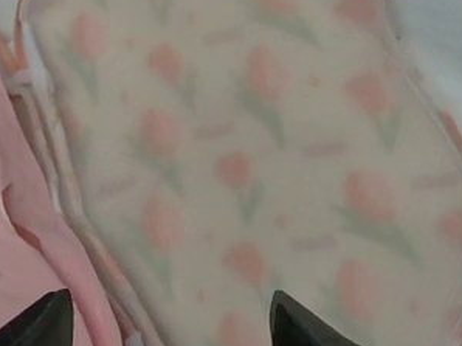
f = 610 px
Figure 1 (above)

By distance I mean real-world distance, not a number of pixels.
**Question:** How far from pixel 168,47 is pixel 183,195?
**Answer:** 82 millimeters

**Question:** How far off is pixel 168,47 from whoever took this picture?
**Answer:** 339 millimeters

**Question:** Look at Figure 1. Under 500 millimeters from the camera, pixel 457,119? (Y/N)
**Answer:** Y

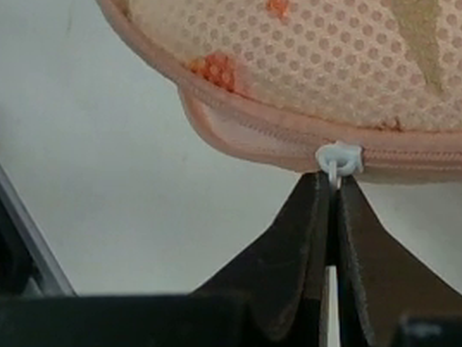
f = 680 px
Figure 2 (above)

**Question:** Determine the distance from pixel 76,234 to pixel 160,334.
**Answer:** 379 millimeters

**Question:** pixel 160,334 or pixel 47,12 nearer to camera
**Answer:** pixel 160,334

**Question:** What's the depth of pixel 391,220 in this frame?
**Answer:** 229 millimeters

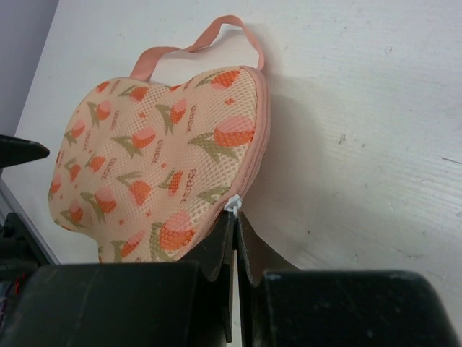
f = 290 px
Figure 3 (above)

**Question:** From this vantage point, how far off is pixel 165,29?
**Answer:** 333 millimeters

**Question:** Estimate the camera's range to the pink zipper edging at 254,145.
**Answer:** 151 millimeters

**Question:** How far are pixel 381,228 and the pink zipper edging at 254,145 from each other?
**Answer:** 94 millimeters

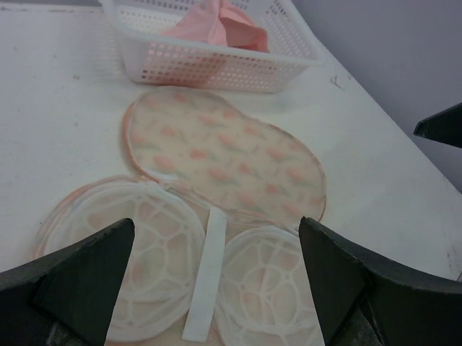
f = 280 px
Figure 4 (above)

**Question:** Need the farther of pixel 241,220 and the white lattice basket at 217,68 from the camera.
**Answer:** the white lattice basket at 217,68

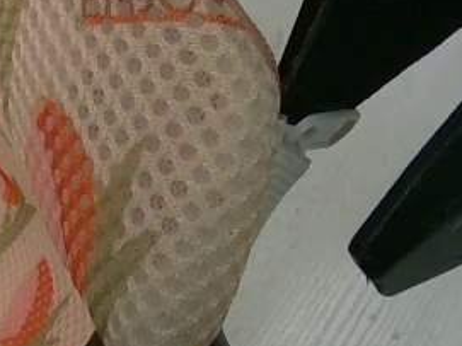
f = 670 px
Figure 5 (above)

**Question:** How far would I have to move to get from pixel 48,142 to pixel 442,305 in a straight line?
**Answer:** 220 millimeters

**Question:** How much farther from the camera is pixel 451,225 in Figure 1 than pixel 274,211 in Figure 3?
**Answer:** 92 millimeters

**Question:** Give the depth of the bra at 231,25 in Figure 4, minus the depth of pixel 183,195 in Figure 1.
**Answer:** 125 millimeters

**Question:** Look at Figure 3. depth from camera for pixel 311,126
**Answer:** 208 millimeters

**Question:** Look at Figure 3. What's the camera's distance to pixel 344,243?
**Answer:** 182 millimeters

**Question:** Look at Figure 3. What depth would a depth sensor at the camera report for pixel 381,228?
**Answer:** 171 millimeters

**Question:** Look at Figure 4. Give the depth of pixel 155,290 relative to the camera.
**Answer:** 274 millimeters

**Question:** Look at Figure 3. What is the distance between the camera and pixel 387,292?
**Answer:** 32 millimeters

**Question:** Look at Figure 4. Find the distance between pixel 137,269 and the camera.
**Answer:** 282 millimeters

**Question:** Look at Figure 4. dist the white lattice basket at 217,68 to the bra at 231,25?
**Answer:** 92 millimeters

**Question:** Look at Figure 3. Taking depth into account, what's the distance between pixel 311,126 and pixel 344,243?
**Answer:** 85 millimeters

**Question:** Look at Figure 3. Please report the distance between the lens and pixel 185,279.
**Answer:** 38 millimeters

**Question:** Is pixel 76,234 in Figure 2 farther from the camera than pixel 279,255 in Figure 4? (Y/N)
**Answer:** Y

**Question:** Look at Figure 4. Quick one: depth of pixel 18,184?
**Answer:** 283 millimeters

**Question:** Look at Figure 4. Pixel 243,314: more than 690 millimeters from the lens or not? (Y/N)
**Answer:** N

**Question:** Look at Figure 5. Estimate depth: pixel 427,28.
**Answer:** 103 millimeters

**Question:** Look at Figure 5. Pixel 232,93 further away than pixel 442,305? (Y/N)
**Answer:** N

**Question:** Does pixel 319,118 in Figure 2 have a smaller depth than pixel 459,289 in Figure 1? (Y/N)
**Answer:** Y

